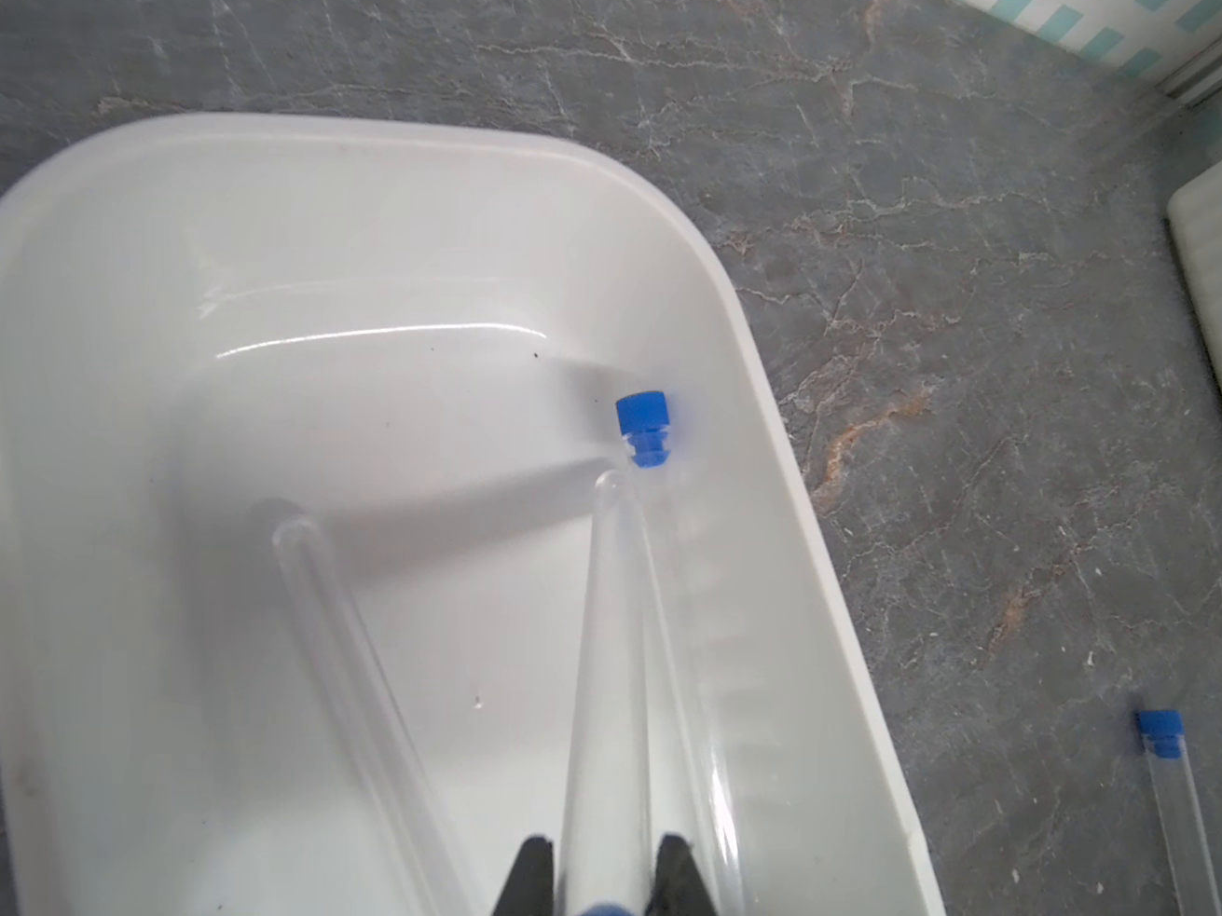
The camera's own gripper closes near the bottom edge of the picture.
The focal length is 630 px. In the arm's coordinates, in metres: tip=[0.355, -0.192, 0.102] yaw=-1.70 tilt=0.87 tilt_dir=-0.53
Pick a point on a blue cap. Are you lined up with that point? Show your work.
Blue cap: at (641, 411)
Going straight down, the gripper lands at: (466, 816)
Offset right in the picture ≈ 0.042 m
Offset up in the picture ≈ 0.110 m
Picture right, in the arm's axes = (cos(yaw), sin(yaw)) = (cos(-1.70), sin(-1.70)) = (-0.129, -0.992)
Picture up, in the arm's axes = (-sin(yaw), cos(yaw)) = (0.992, -0.129)
Move = offset right × picture right + offset up × picture up = 0.042 × (-0.129, -0.992) + 0.110 × (0.992, -0.129) = (0.104, -0.056) m
New position = tip + move = (0.355, -0.192) + (0.104, -0.056) = (0.459, -0.248) m
Distance to move = √(0.104² + (-0.056)²) = 0.118 m
Lined up (within 0.02 m)? 0.118 ≥ 0.02, so no
